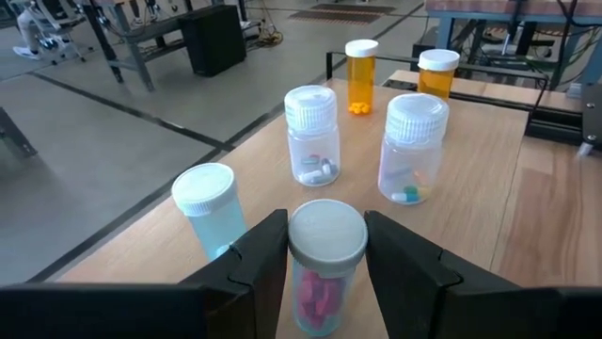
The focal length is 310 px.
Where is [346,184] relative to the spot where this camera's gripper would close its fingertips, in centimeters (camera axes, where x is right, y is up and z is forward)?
(1.9, 1.1, 9.8)

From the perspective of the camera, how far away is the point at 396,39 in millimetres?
3140

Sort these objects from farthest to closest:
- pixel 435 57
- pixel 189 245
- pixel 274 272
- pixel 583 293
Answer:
pixel 435 57 → pixel 189 245 → pixel 274 272 → pixel 583 293

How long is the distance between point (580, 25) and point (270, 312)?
148.8 cm

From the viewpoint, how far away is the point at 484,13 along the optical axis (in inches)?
46.67

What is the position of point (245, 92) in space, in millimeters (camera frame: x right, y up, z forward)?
(-487, 668, 2561)

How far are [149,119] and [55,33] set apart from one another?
2.431 meters

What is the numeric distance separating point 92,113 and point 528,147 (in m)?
3.031

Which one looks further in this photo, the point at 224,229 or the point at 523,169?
the point at 523,169

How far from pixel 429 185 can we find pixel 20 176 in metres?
2.588

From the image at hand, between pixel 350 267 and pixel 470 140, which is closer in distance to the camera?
pixel 350 267

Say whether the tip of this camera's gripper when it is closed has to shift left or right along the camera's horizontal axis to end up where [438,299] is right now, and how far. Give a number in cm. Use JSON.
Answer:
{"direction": "right", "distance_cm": 1.7}

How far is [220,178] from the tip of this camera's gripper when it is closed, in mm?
51

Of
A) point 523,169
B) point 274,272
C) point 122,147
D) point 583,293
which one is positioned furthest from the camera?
point 122,147

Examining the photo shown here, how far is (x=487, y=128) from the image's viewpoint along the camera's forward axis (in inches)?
9.54

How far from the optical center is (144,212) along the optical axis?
1572 mm

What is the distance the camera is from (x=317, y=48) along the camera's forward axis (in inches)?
126.92

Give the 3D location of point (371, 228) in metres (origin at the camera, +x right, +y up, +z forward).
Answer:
(0.021, -0.018, 0.096)

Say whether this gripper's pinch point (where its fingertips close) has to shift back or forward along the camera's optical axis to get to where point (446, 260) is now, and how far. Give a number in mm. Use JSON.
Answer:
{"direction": "back", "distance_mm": 40}

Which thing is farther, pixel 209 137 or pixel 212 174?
pixel 209 137

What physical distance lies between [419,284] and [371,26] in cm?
395.7

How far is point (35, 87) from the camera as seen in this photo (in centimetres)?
316.0

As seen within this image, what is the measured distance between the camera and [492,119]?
0.251m

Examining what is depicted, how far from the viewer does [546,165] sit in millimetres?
415

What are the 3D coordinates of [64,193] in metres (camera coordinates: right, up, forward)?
(-1.396, -0.124, 1.763)

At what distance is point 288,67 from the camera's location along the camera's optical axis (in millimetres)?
2894

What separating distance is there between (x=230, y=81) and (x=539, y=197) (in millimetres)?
2735
